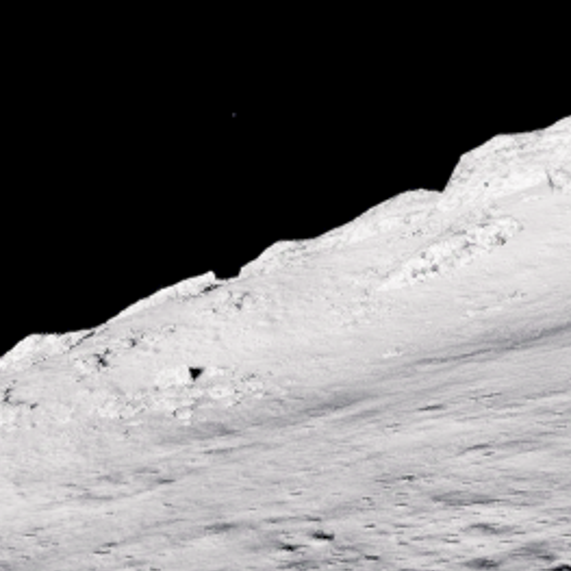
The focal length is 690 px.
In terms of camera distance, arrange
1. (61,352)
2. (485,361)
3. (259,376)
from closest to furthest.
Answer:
1. (485,361)
2. (259,376)
3. (61,352)

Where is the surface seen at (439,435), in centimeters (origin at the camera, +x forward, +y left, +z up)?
(2635, -488, -486)

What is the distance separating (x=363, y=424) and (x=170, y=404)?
51.6 feet

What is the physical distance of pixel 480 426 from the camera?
25903 millimetres

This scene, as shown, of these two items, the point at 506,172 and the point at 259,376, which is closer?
the point at 259,376

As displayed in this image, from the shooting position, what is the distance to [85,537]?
26575 mm

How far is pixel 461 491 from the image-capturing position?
2151 centimetres

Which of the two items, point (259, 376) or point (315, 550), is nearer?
point (315, 550)

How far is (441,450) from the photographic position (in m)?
24.9

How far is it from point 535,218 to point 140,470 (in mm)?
39036

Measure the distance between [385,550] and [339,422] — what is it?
1294cm

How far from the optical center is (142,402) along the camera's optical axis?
1703 inches

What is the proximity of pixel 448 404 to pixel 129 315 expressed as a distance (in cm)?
4217

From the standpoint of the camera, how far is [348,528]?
21198 millimetres

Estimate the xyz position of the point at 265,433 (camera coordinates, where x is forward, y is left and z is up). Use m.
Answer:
(34.44, 1.29, -6.67)

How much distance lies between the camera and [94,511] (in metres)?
29.8

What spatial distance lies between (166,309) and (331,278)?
14.7 meters

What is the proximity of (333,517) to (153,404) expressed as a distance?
2324 centimetres

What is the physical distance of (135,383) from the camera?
47517 millimetres

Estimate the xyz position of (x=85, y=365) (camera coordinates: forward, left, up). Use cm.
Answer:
(5179, 1522, -594)

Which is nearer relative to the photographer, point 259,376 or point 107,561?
point 107,561

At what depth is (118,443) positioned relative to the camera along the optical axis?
39.5 metres

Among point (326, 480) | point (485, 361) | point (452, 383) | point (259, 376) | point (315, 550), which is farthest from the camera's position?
point (259, 376)
